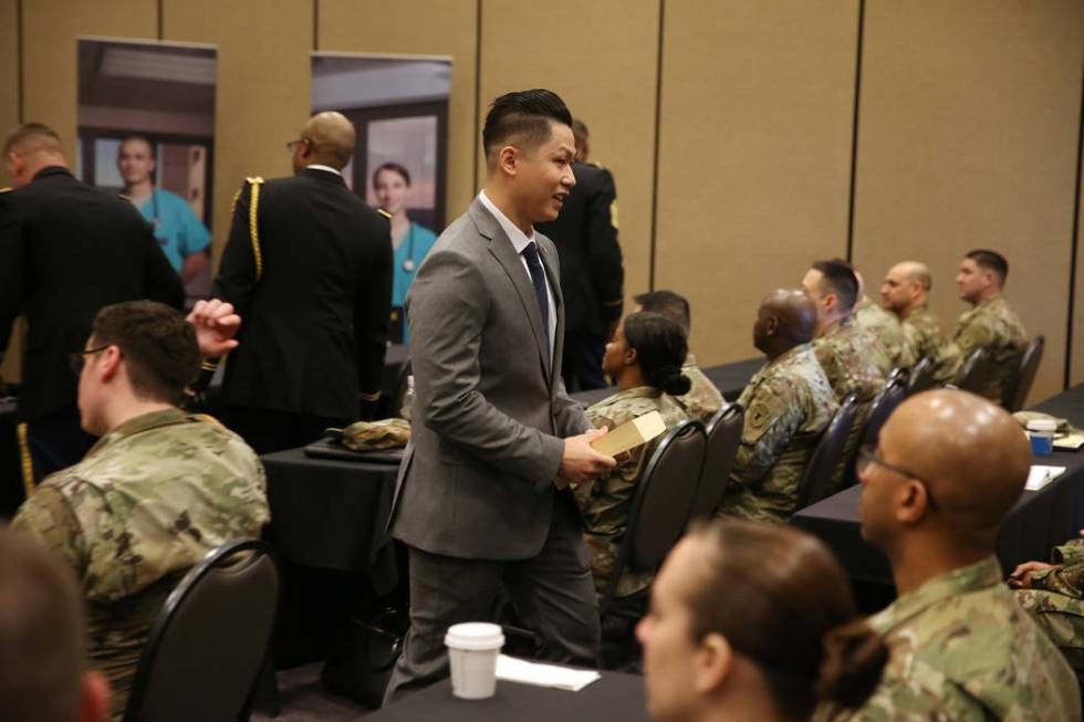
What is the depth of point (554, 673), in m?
2.05
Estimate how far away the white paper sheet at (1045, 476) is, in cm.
375.2
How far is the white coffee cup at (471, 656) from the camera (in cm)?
192.3
